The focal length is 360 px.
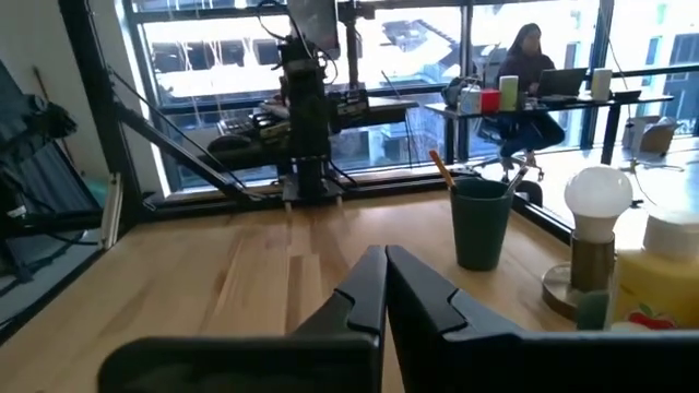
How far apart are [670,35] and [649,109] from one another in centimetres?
91.4

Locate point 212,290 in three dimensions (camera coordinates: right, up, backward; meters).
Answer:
(-0.192, -0.125, -0.467)

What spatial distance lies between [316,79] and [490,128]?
321.0 cm

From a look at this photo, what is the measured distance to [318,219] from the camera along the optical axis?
67.7cm

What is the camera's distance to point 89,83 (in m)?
0.618

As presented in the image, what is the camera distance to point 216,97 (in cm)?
345.3

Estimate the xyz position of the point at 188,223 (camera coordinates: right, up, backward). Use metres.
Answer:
(-0.336, -0.053, -0.701)

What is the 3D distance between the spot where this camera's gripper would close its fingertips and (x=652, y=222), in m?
0.202

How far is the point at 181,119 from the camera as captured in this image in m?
3.468

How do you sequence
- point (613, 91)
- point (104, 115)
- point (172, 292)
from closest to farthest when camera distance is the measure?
1. point (172, 292)
2. point (104, 115)
3. point (613, 91)

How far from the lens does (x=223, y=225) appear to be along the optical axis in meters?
0.678

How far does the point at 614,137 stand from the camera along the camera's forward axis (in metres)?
2.865

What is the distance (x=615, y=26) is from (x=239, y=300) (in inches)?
188.41

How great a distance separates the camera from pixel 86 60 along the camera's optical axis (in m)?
0.606

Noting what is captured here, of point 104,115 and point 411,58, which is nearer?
point 104,115

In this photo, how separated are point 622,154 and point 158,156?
461.7 cm

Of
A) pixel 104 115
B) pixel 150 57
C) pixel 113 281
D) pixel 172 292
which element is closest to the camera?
pixel 172 292

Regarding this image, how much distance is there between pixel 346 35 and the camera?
1337 mm

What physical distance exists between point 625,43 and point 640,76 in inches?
17.61

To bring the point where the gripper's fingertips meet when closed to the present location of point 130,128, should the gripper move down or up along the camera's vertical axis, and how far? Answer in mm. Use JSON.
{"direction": "up", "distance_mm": 149}

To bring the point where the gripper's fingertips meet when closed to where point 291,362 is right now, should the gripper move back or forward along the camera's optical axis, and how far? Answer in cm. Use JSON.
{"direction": "back", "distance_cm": 7.5}

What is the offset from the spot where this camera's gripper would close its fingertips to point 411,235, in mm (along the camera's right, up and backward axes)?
(80, -46, -479)

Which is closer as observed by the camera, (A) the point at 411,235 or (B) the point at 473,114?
(A) the point at 411,235

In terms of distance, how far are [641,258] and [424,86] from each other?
11.854ft

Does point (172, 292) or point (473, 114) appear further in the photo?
point (473, 114)

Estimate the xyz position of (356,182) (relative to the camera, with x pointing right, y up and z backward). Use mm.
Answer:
(-1, 30, -789)

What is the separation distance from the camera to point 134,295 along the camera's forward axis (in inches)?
18.39
